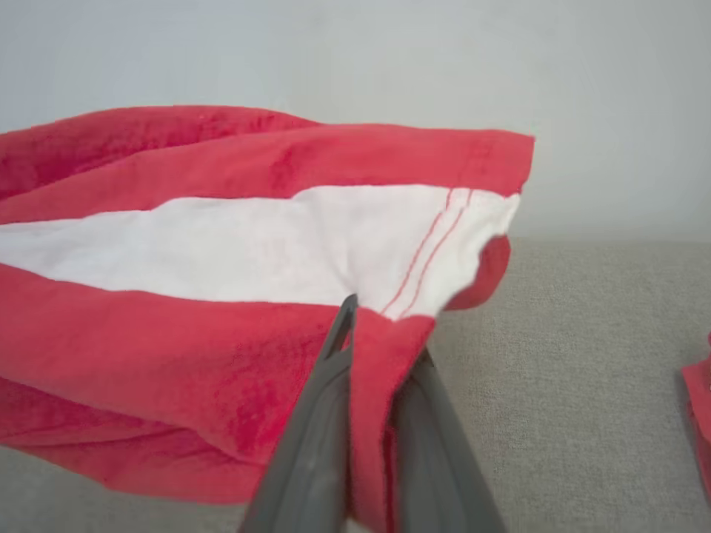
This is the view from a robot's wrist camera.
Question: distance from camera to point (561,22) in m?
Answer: Approx. 0.369 metres.

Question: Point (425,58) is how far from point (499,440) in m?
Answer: Approx. 0.409 metres.

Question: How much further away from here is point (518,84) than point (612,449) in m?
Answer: Approx. 0.230 metres.

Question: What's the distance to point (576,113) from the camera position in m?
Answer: Approx. 0.415 metres.

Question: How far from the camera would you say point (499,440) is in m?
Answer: Approx. 0.199 metres.

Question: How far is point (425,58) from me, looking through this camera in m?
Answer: Approx. 0.425 metres.

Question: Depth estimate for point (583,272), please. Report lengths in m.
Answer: Approx. 0.302 metres.

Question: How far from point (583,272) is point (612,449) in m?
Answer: Approx. 0.164 metres.

